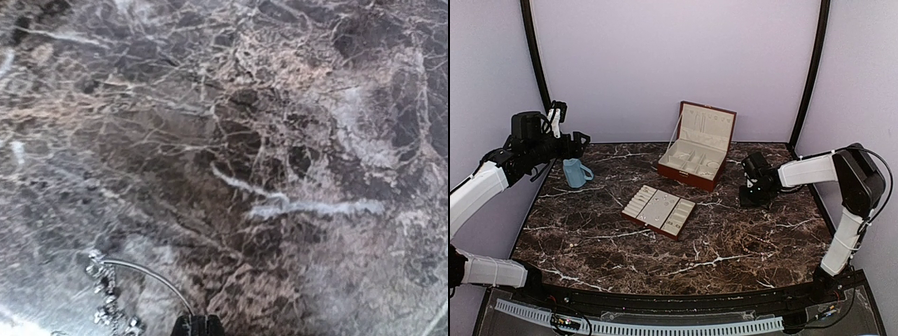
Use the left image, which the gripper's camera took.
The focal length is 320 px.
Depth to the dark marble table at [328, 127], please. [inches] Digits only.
4.0
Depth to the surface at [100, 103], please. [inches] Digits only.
3.9
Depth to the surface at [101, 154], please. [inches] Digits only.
3.9
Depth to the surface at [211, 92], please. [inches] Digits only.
4.0
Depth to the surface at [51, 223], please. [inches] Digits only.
3.9
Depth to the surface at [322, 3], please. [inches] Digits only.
4.0
